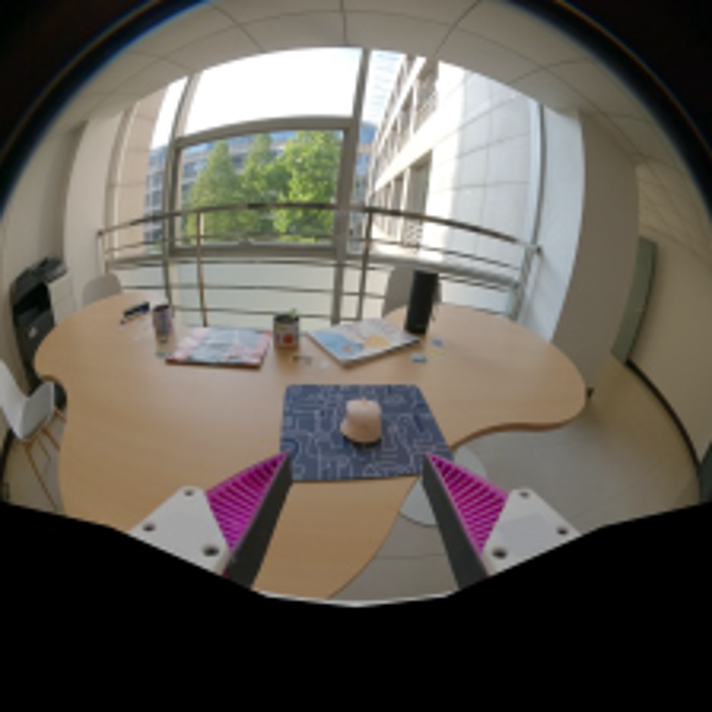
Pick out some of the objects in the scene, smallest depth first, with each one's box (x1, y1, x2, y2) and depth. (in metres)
- dark blue patterned mat: [280, 385, 451, 480], 0.470 m
- mug: [273, 315, 299, 350], 0.686 m
- mug: [153, 305, 172, 343], 0.701 m
- magazine: [165, 327, 270, 366], 0.703 m
- magazine: [308, 318, 420, 366], 0.821 m
- black cylindrical speaker: [404, 270, 439, 334], 0.831 m
- white chair: [381, 264, 413, 315], 1.563 m

